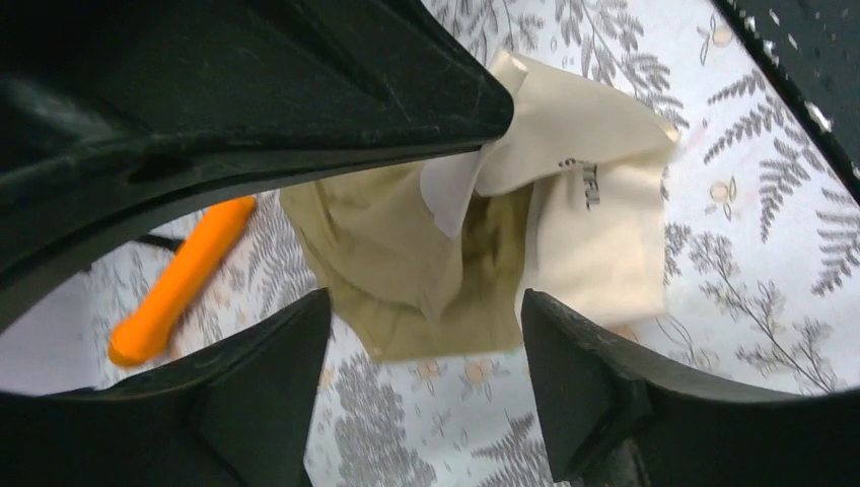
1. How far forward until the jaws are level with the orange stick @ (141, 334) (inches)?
4.8 in.
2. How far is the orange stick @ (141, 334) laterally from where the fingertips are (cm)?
Left by 27.7 cm.
